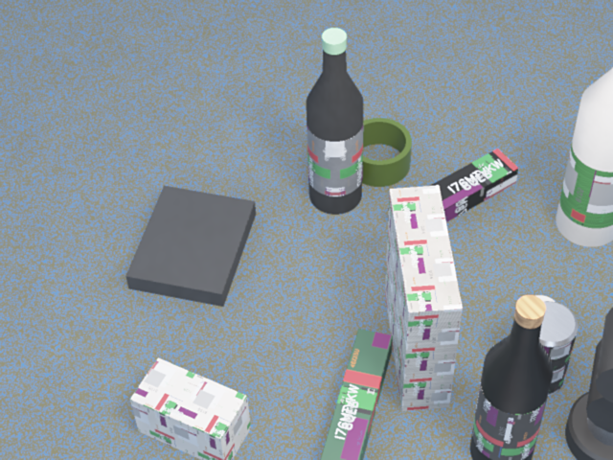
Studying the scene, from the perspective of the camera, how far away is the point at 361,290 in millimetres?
1625

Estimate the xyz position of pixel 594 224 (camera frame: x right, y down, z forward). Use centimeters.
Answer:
(38.7, -0.7, 162.5)

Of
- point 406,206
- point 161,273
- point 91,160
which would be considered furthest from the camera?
point 91,160

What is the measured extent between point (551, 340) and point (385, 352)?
0.697 feet

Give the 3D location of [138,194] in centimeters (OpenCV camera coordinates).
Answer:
(-24.3, -5.2, 174.3)

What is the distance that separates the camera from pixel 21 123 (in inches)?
72.37

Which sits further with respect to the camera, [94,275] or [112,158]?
[112,158]

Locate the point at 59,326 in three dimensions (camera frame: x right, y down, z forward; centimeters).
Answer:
(-32.7, 12.8, 160.0)

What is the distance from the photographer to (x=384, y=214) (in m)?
1.708

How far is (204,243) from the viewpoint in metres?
1.644

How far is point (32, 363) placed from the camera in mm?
1565

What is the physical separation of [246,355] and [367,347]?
0.161 metres

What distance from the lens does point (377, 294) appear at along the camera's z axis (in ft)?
5.316

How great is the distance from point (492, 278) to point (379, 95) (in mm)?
379

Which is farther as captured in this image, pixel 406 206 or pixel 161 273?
pixel 161 273

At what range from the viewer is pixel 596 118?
1.489 meters

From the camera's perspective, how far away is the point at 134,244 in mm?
1684

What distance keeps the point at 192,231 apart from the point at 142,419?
302mm

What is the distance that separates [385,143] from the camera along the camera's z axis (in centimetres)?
178.9

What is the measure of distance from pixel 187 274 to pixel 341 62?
1.148ft

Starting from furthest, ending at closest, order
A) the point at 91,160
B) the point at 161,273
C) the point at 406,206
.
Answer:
the point at 91,160, the point at 161,273, the point at 406,206

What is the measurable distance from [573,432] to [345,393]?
0.277m
